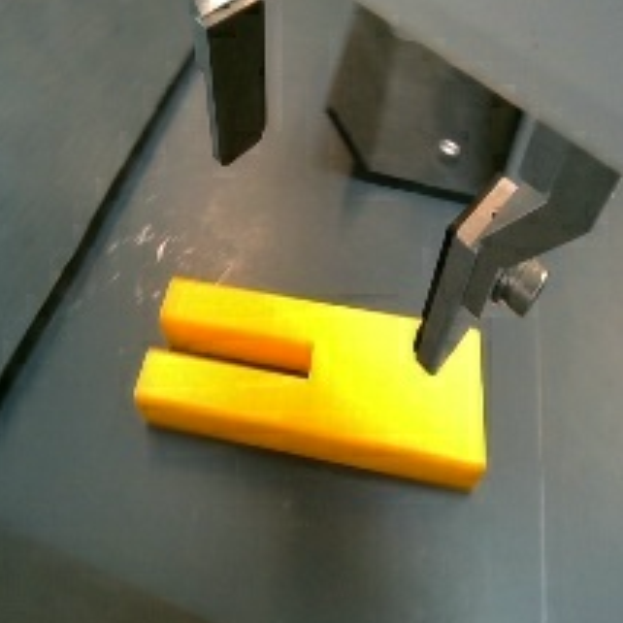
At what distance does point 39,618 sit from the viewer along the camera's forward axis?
14.6cm

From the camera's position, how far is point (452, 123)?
0.30 metres

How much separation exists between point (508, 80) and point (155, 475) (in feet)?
0.61

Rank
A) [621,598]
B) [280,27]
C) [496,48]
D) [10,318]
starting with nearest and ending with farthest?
[496,48] → [621,598] → [10,318] → [280,27]

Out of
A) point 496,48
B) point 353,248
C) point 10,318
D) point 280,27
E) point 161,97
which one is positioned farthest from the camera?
point 280,27

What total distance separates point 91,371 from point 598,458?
9.52 inches

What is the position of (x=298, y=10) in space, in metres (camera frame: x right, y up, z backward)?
(-0.011, 0.191, -0.386)

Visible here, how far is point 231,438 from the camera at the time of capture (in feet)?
0.67

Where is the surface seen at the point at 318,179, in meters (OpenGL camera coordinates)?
(0.004, 0.063, -0.290)

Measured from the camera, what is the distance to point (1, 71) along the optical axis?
0.788ft

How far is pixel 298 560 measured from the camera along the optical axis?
0.607ft

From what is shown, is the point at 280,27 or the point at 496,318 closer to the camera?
the point at 496,318

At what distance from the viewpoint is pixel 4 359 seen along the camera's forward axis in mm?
214

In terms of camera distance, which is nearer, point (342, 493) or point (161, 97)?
point (342, 493)

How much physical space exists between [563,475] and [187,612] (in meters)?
0.17

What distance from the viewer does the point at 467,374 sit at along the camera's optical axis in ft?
0.67

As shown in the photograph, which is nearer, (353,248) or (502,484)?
(502,484)

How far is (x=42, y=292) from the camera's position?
231mm

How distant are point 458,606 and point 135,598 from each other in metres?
0.12

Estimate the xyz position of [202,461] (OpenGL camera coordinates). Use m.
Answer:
(-0.049, -0.051, -0.204)

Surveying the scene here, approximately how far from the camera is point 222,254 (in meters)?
0.26

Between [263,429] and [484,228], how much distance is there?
121 mm

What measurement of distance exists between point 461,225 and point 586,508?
0.15 m
